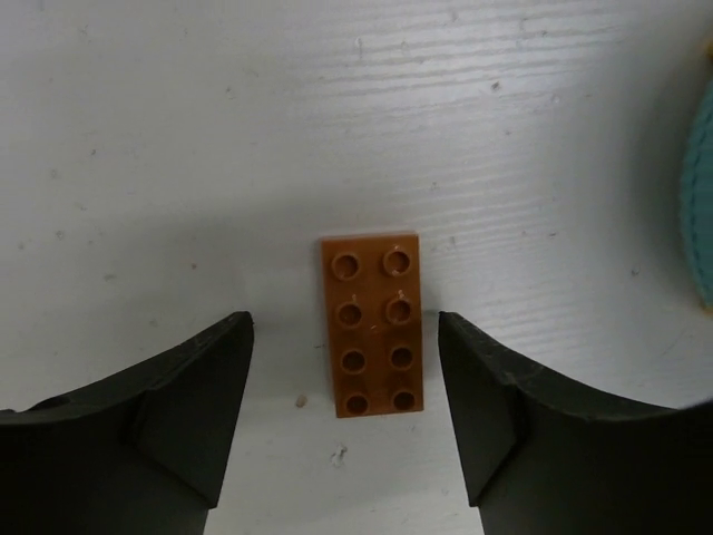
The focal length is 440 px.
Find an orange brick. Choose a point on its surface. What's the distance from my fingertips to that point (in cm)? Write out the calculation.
Where the fingertips would meet: pixel (342, 321), depth ≈ 14.9 cm
Orange brick: pixel (370, 272), depth ≈ 14.0 cm
Forward = object depth - fingertip depth = 14.0 - 14.9 = -0.9 cm
Right of the fingertips ≈ 0.9 cm
Down from the fingertips ≈ -1.7 cm
Total distance = √(forward² + right² + down²) = √((-0.9)² + 0.9² + (-1.7)²) = 2.1 cm
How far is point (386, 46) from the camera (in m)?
0.133
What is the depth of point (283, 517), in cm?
17.2
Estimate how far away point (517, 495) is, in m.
0.077
